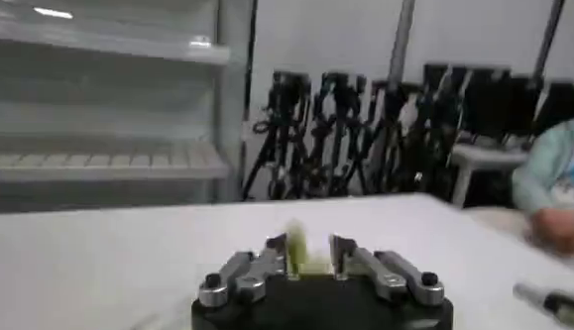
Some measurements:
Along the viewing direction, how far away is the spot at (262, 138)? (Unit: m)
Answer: About 1.54m from the camera.
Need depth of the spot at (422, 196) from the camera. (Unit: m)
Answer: Approximately 0.82m.
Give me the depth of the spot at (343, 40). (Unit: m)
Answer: I'd estimate 1.73m.
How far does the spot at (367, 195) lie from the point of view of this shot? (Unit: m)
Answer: I'd estimate 1.56m.
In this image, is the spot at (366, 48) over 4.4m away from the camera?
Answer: No.
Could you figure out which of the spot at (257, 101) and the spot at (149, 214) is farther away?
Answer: The spot at (257, 101), I'd say.
